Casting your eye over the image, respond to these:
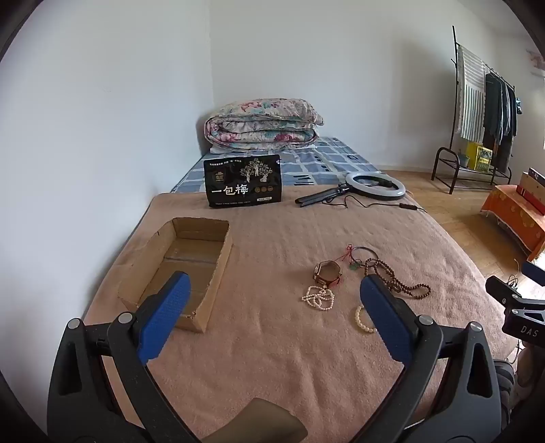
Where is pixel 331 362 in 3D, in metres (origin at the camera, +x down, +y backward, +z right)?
(0.221, -0.250, 0.088)

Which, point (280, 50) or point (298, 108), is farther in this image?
point (280, 50)

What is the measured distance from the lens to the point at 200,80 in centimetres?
113.6

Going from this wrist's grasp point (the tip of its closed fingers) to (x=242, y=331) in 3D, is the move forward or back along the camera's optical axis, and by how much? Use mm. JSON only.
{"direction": "forward", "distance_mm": 177}

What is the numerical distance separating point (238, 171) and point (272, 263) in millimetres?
312

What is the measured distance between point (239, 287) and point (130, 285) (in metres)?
0.220

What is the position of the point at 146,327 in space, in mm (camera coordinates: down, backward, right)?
(45, -64, -50)

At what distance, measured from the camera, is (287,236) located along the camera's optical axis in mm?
524

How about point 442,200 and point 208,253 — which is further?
point 442,200

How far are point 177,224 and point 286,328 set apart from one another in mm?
360

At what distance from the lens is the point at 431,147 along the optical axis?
67.58 inches

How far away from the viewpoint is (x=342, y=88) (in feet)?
4.853

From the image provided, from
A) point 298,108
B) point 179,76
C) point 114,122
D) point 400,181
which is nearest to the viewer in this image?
point 114,122

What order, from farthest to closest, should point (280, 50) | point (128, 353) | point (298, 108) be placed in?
point (280, 50) > point (298, 108) > point (128, 353)

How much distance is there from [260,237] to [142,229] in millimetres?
366

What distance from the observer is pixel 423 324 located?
0.062m

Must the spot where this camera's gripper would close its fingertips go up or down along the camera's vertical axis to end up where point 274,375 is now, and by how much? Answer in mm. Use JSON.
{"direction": "down", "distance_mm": 198}

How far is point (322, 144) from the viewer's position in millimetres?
1435

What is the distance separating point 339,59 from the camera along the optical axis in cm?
133.9

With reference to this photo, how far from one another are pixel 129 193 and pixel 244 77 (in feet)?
4.502

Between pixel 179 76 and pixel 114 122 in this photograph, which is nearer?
pixel 114 122

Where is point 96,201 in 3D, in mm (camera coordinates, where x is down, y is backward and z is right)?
(-35, -392, -448)

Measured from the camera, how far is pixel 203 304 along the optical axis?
29.1 centimetres

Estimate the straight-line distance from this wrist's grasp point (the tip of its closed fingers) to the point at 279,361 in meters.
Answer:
0.226

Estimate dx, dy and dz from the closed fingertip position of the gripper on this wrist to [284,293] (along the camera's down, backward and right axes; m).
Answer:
(0.111, -0.242, 0.020)

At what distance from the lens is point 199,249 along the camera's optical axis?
18.47 inches

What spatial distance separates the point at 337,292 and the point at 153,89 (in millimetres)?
906
